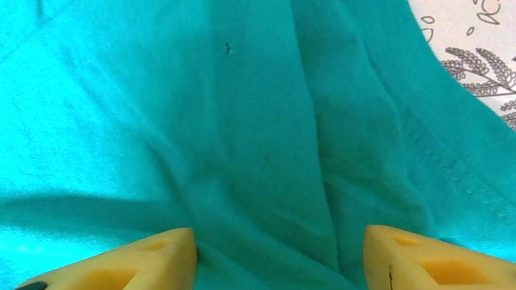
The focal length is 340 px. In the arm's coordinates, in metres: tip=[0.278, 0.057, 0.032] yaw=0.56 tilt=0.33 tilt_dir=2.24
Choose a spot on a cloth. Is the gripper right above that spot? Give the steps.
Cloth: pixel (225, 74)
Going straight down, the gripper lands at: (281, 215)
Gap right in the picture ≈ -0.017 m
Gap up in the picture ≈ 0.048 m
Picture right, in the arm's axes = (cos(yaw), sin(yaw)) = (cos(0.56), sin(0.56)) = (0.847, 0.531)
Picture up, in the arm's axes = (-sin(yaw), cos(yaw)) = (-0.531, 0.847)
Move = gap right * picture right + gap up * picture up = -0.017 * (0.847, 0.531) + 0.048 * (-0.531, 0.847) = (-0.040, 0.032) m
Goal = tip + move = (0.278, 0.057) + (-0.040, 0.032) = (0.238, 0.089) m
Distance to move = sqrt((-0.040)^2 + 0.032^2) = 0.051 m
Lined up (within 0.02 m)? 0.051 >= 0.02, so no
